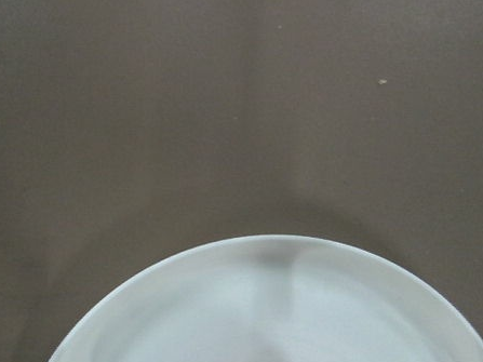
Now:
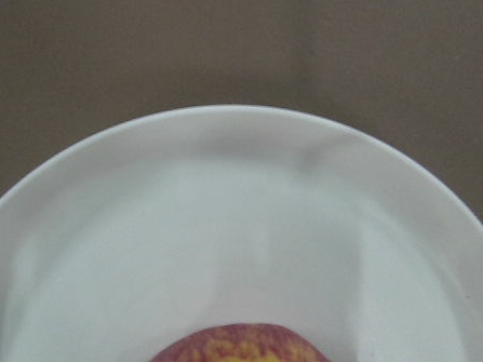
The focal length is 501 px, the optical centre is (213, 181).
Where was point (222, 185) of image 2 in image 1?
[270, 289]
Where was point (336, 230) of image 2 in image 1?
[361, 329]
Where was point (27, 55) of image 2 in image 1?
[116, 178]
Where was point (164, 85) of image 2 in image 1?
[225, 205]
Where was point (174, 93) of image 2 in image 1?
[233, 211]
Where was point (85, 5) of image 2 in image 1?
[165, 140]
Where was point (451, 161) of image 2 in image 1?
[455, 273]
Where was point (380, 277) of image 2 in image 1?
out of view
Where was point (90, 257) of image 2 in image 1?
[161, 344]
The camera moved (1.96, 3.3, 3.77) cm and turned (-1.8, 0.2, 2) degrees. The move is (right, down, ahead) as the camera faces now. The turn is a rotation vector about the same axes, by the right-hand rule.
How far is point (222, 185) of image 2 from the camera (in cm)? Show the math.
Same point in image 1: (270, 289)
Lens distortion: small
With the camera's turn undone = (270, 289) rotated by (1.8, -0.2, -2) degrees = (271, 271)
Parallax in y = 271 − 185 = 86 px
Pixels from centre = 271 − 181 = 90 px
Depth = (focal length × move down − pixels from centre × move ahead) / parallax = (501 × 3.3 − 90 × 3.77) / 86 = (1653.3 − 339.3) / 86 = 1314 / 86 = 15.3 cm
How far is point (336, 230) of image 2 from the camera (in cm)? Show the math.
Same point in image 1: (361, 329)
Lens distortion: small
With the camera's turn undone = (361, 329) rotated by (1.8, -0.2, -2) degrees = (363, 307)
Parallax in y = 307 − 230 = 77 px
Pixels from centre = 307 − 181 = 126 px
Depth = (focal length × move down − pixels from centre × move ahead) / parallax = (501 × 3.3 − 126 × 3.77) / 77 = (1653.3 − 475.02) / 77 = 1178.28 / 77 = 15.3 cm
